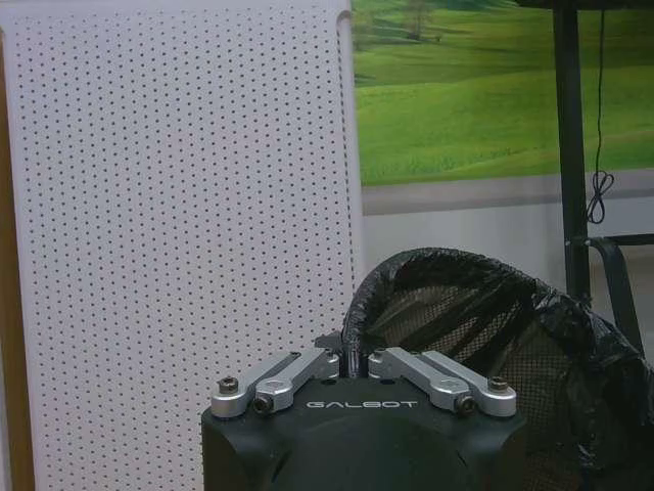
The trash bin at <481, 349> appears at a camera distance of 297 millimeters.
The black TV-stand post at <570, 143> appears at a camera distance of 1039 millimeters.
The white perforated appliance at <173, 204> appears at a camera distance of 635 millimeters.
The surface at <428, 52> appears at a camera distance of 1161 millimeters.
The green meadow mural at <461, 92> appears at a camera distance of 1165 millimeters.
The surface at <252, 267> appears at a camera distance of 641 millimeters.
